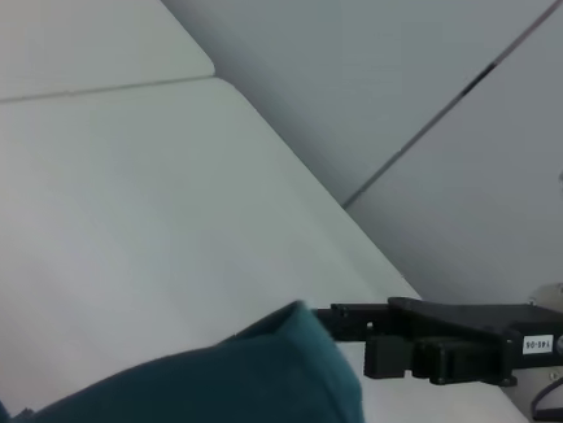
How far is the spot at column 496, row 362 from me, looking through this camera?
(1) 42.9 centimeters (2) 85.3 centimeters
1

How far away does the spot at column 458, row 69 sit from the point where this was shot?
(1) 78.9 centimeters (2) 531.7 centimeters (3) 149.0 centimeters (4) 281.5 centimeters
1

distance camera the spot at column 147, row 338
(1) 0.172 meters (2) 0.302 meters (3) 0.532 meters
3

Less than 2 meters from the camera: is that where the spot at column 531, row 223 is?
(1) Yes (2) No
1

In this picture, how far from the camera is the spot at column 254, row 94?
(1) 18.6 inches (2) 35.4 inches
2

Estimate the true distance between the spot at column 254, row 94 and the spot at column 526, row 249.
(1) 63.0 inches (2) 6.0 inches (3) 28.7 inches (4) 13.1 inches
4

